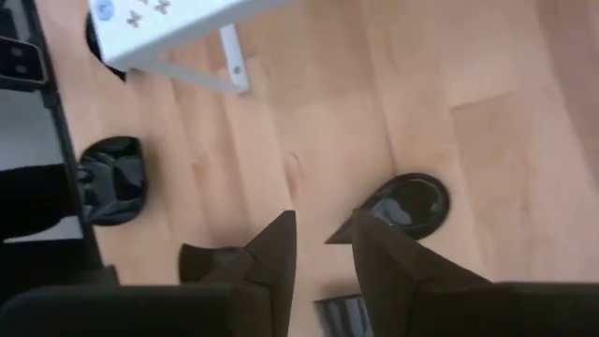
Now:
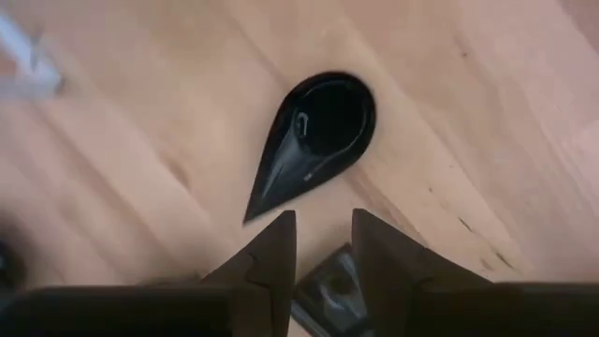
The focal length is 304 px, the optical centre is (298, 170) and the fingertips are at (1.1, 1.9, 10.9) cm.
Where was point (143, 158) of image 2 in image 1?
[272, 163]
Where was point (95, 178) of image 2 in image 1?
[231, 158]
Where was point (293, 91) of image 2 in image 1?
[399, 176]
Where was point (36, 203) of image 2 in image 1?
[181, 152]
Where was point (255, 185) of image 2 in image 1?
[345, 222]
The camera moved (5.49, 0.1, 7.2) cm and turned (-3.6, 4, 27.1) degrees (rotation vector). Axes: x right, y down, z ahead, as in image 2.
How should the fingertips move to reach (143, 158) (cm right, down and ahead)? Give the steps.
Match in image 1: (272, 163)
Lens distortion: small
Corrected for the turn = (272, 163) rotated by (3.6, -4, -27.1) degrees = (246, 162)
Disparity in x = 246 - 143 = 103 px
Pixels from centre = 246 - 298 = -52 px
Depth = (focal length * move right - pixels from centre * move ahead) / disparity = (304 * 5.49 - (-52) * 7.2) / 103 = (1668.96 - (-374.4)) / 103 = 2043.36 / 103 = 19.8 cm
Right of the camera = (x - centre x) * depth / focal length = (143 - 298) * 19.8 / 304 = -10.1 cm
Down from the camera = (y - centre y) * depth / focal length = (158 - 170) * 19.8 / 304 = -0.8 cm
From the fingertips = (right, down, depth) - fingertips = (-10.1, -0.8, 19.8) - (1.1, 1.9, 10.9) = (-11.2, -2.7, 8.9) cm
Would closing now pinch that exact spot? no
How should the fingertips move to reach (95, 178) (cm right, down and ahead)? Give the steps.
Match in image 1: (231, 158)
Lens distortion: small
Corrected for the turn = (231, 158) rotated by (3.6, -4, -27.1) degrees = (207, 177)
Disparity in x = 207 - 95 = 112 px
Pixels from centre = 207 - 298 = -91 px
Depth = (focal length * move right - pixels from centre * move ahead) / disparity = (304 * 5.49 - (-91) * 7.2) / 112 = (1668.96 - (-655.2)) / 112 = 2324.16 / 112 = 20.8 cm
Right of the camera = (x - centre x) * depth / focal length = (95 - 298) * 20.8 / 304 = -13.9 cm
Down from the camera = (y - centre y) * depth / focal length = (178 - 170) * 20.8 / 304 = 0.5 cm
From the fingertips = (right, down, depth) - fingertips = (-13.9, 0.5, 20.8) - (1.1, 1.9, 10.9) = (-15.0, -1.4, 9.9) cm
Would closing now pinch that exact spot? no
